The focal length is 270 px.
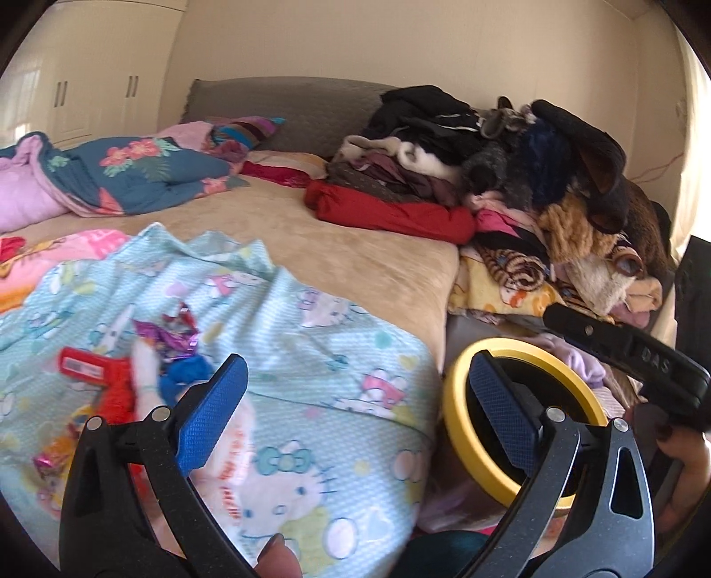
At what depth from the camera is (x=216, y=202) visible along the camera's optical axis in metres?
0.753

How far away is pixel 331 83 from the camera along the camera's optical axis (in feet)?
4.251

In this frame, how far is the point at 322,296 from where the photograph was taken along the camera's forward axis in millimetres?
377

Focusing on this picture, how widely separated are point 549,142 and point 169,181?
1197mm

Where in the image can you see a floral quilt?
[125,174]

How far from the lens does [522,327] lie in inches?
30.93

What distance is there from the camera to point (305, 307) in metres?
0.359

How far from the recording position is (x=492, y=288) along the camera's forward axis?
76.4 centimetres

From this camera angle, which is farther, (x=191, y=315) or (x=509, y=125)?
(x=509, y=125)

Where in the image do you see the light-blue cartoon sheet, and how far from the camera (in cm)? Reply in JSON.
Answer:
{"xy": [320, 356], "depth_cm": 29.3}

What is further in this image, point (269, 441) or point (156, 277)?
point (156, 277)

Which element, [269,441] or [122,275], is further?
[122,275]

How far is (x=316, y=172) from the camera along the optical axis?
1.201 m

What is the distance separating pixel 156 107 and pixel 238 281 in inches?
115.56

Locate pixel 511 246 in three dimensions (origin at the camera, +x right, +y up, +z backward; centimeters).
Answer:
(48.5, 11.5, -74.8)

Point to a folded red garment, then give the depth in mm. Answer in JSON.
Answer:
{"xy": [391, 214], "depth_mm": 763}

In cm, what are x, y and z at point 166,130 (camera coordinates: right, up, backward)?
(-95.2, 76.7, -97.5)

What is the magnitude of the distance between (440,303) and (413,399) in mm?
279

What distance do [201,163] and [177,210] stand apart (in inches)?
9.45

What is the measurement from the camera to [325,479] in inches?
6.95
